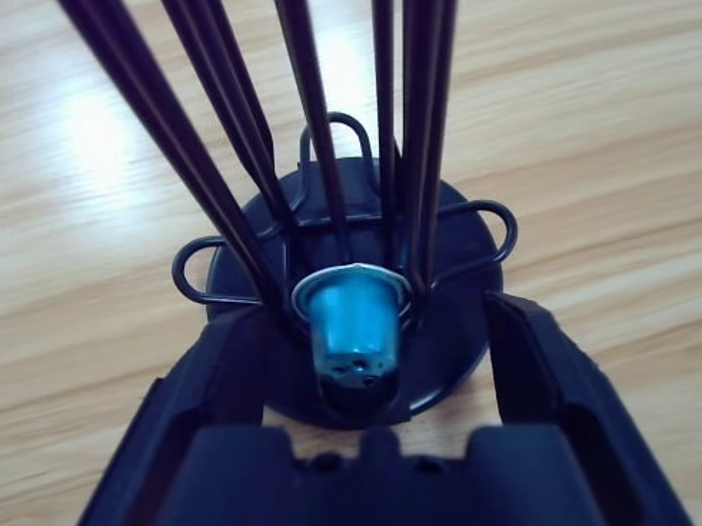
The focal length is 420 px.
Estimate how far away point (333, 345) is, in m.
0.117
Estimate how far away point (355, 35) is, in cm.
21.3
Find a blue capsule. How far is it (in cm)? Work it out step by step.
Location: (355, 329)
Opposite edges: (349, 265), (349, 388)
Span in the image = 388 - 265 = 123 px
Real span ≈ 3.6 cm
Depth = focal length · real span / span in the image = 420 · 3.6 / 123 = 12.3 cm
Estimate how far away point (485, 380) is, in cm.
15.3
